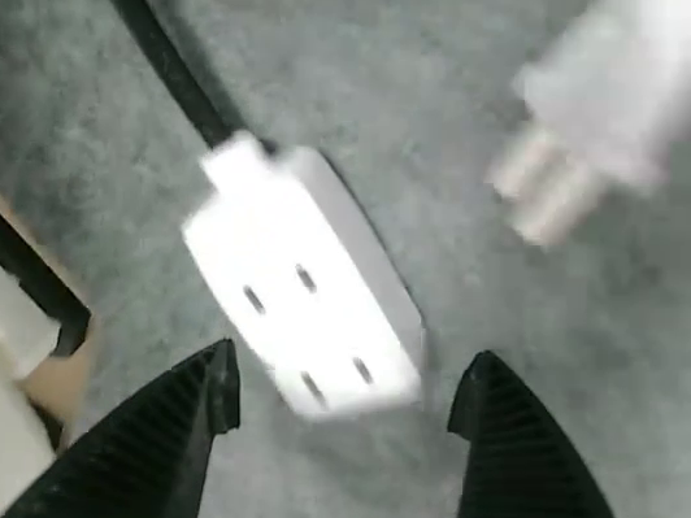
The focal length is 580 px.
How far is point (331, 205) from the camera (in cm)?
11.1
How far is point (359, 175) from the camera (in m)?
0.113
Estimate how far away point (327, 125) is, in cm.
11.0
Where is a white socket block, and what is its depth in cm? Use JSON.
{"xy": [303, 300], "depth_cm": 12.0}
